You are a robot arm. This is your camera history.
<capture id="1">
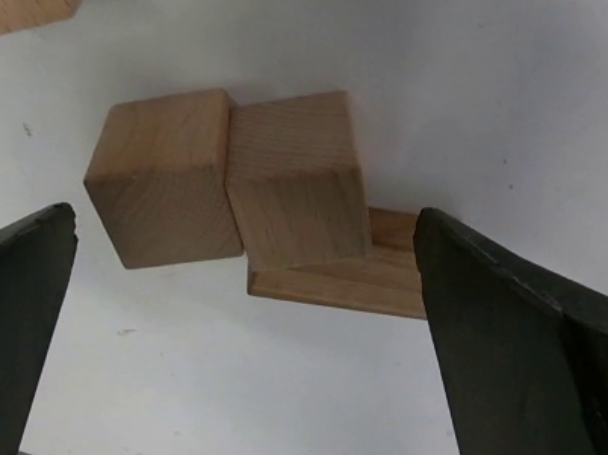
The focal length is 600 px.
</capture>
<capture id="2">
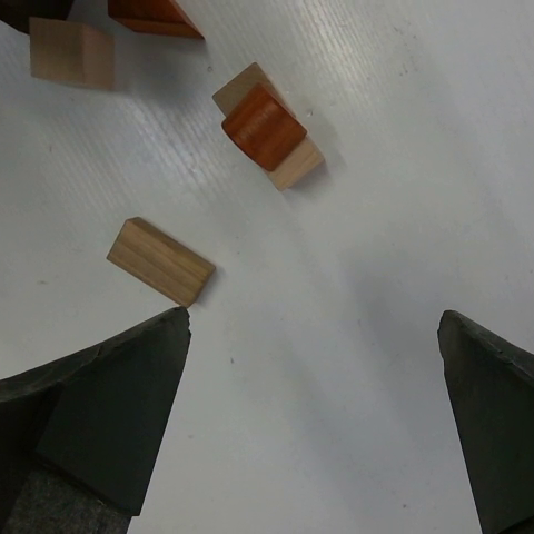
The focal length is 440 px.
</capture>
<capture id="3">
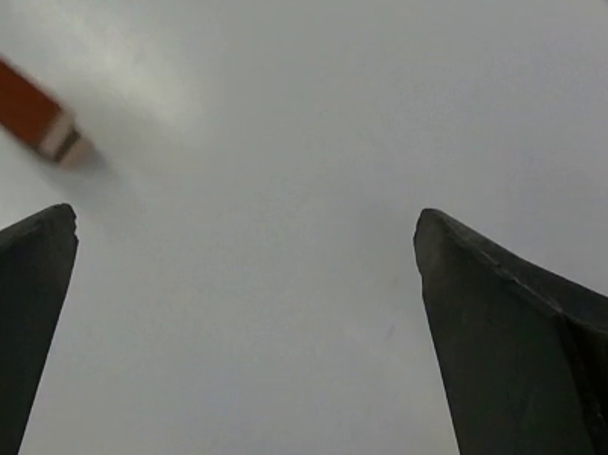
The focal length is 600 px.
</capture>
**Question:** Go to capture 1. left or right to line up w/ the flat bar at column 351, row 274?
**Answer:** Right.

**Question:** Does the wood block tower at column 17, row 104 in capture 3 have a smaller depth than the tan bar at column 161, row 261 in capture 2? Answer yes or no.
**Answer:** No.

